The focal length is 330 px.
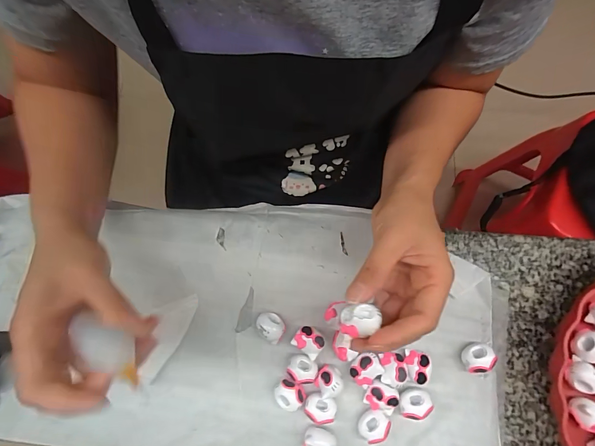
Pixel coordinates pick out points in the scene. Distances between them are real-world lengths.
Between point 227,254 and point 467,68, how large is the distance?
274 millimetres

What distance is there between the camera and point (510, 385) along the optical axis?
0.916 feet

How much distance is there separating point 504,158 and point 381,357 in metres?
0.695

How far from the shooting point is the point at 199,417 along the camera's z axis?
27.7 cm

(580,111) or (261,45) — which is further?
(580,111)

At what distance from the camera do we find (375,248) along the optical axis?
8.64 inches

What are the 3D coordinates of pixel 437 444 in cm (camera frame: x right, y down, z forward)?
(11.4, 18.1, 26.7)

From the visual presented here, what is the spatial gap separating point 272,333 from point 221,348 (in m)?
0.052

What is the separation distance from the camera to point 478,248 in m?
0.308

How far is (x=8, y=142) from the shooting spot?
1.399m

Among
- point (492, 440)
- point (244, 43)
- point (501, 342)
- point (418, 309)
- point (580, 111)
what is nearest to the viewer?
point (418, 309)

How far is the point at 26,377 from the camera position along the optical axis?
17.2 centimetres

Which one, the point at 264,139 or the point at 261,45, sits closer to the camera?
the point at 261,45

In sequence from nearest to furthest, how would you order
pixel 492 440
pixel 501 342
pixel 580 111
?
pixel 492 440 < pixel 501 342 < pixel 580 111

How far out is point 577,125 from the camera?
0.634 meters

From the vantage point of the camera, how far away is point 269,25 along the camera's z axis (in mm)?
224

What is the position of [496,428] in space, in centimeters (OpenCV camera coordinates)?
(16.0, 16.4, 26.2)

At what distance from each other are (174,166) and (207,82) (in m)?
0.241

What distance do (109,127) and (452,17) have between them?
33.0 centimetres

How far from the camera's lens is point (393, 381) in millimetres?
261

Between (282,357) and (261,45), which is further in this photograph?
(282,357)

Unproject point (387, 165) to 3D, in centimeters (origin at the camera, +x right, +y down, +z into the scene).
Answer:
(8.6, -5.5, 31.2)

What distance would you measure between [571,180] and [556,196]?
0.039m
